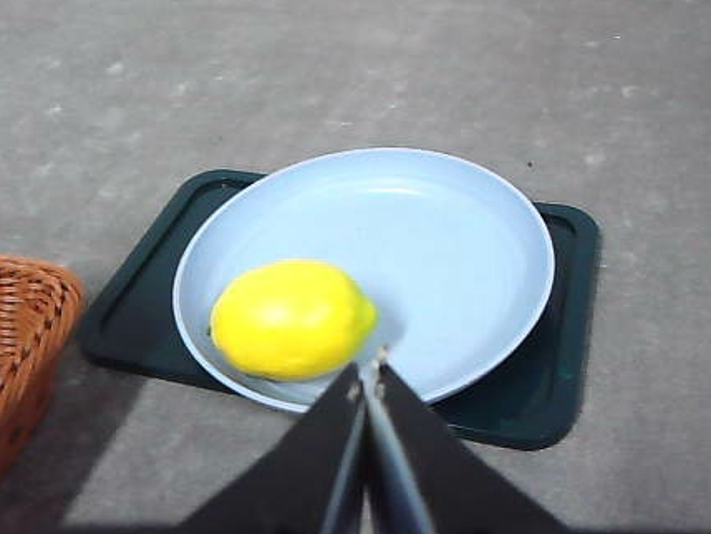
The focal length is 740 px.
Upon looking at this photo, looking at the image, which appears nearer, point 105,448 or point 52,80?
point 105,448

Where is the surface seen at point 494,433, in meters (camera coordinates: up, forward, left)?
(-0.075, 0.338, -0.063)

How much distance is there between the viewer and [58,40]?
2.336 feet

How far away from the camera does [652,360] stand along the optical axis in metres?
0.362

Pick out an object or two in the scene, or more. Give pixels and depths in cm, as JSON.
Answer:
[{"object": "lemon", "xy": [290, 320], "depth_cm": 33.8}]

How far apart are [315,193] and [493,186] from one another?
0.108 meters

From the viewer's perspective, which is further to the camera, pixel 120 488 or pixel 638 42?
pixel 638 42

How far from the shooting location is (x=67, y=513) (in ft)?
1.137

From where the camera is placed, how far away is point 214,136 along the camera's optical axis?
557 mm

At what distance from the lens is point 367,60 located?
0.611 metres

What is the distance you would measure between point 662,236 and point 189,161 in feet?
1.051

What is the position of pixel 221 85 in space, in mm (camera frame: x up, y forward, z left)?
(150, 612, 110)

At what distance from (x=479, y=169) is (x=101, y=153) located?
0.293 meters

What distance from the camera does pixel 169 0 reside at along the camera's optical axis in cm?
74.9

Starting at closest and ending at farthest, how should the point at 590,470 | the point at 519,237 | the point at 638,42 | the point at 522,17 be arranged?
1. the point at 590,470
2. the point at 519,237
3. the point at 638,42
4. the point at 522,17

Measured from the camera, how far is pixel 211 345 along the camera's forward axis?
0.375m

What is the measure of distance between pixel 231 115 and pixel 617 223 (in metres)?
0.301

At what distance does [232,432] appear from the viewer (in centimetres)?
36.6
